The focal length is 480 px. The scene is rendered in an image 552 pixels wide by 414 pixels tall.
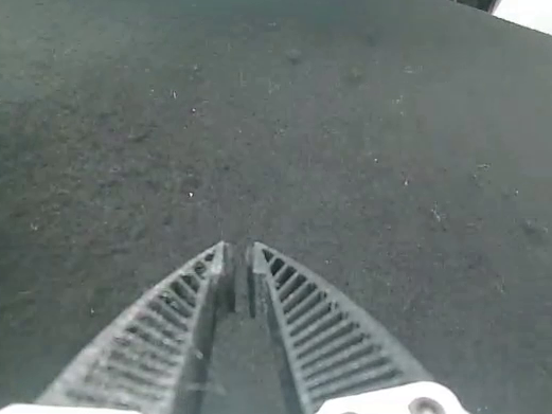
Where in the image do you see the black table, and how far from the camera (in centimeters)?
(366, 106), 33.4 centimeters

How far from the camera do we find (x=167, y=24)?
35.6 cm

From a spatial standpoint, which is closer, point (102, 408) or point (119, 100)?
point (102, 408)

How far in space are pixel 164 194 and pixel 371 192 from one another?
0.121m

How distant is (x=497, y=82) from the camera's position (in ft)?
1.233

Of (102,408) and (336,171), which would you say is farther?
(336,171)

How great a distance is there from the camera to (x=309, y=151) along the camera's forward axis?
30.0cm

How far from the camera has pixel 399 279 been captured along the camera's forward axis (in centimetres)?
25.6

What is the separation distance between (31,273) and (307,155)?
16.5 centimetres

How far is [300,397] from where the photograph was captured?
9.1 cm

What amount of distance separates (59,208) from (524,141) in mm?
303

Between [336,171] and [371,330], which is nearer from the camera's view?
[371,330]

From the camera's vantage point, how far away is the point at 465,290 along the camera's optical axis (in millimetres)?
258

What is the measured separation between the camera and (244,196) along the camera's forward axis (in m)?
0.272

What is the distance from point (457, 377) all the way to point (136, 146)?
8.27 inches

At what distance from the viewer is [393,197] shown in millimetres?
289

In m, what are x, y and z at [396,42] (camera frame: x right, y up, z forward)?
(0.098, 0.133, 0.388)

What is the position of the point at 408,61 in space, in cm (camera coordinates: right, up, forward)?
(10.3, 11.3, 37.4)
